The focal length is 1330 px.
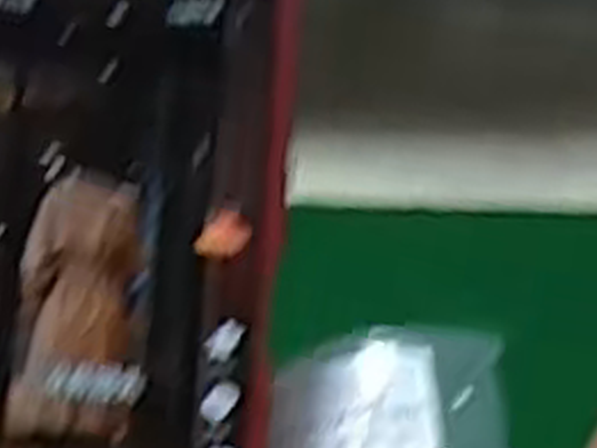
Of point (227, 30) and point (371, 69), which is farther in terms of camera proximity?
point (371, 69)

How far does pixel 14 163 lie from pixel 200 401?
6.6 cm

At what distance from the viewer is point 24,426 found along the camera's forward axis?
11.23 inches

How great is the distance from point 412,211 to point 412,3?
8.4 centimetres

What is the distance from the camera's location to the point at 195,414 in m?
0.287

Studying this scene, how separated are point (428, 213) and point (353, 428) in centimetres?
11.6

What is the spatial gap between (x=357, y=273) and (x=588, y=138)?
9.6 centimetres

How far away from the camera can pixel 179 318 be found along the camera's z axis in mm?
288

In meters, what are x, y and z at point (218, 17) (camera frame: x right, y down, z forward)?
(-0.018, -0.045, 0.292)

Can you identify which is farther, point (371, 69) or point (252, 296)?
point (371, 69)

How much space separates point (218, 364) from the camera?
28.7 cm

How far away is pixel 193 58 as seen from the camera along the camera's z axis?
0.956ft

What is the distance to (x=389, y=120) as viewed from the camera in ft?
1.452

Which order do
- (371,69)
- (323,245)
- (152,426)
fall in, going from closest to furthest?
(152,426)
(323,245)
(371,69)

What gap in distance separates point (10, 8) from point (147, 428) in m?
0.097

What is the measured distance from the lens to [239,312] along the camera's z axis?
288 millimetres

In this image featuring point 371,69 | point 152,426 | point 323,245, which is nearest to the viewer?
point 152,426

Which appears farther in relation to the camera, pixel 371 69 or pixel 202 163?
pixel 371 69

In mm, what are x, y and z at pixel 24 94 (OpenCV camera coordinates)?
(-60, -29, 289)

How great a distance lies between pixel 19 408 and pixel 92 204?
0.156ft

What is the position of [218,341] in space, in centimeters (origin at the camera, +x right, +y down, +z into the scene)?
(-1.7, 2.6, 28.8)

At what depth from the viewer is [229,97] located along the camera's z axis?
29.0cm

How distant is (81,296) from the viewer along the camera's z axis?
0.943 ft
